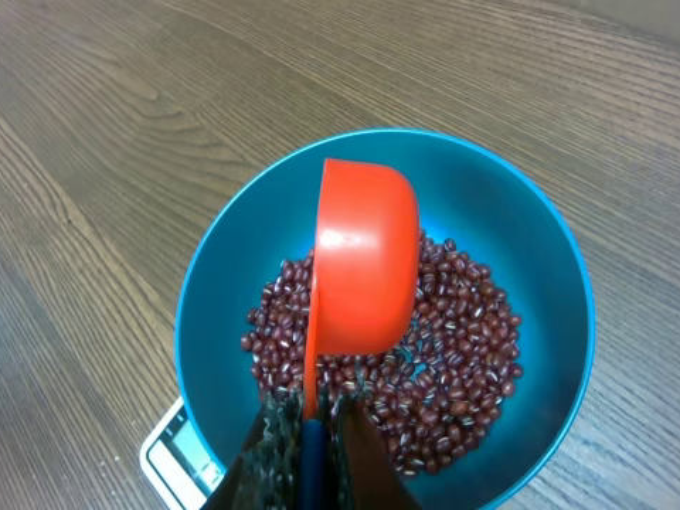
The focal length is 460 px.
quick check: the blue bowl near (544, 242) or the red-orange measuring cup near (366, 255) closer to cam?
the red-orange measuring cup
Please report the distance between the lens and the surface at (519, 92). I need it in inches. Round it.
approximately 13 inches
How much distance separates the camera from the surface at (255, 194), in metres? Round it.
approximately 0.22 metres
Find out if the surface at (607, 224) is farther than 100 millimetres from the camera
yes
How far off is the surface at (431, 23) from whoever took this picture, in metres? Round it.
approximately 0.38 metres
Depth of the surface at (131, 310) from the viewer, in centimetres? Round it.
approximately 33 centimetres
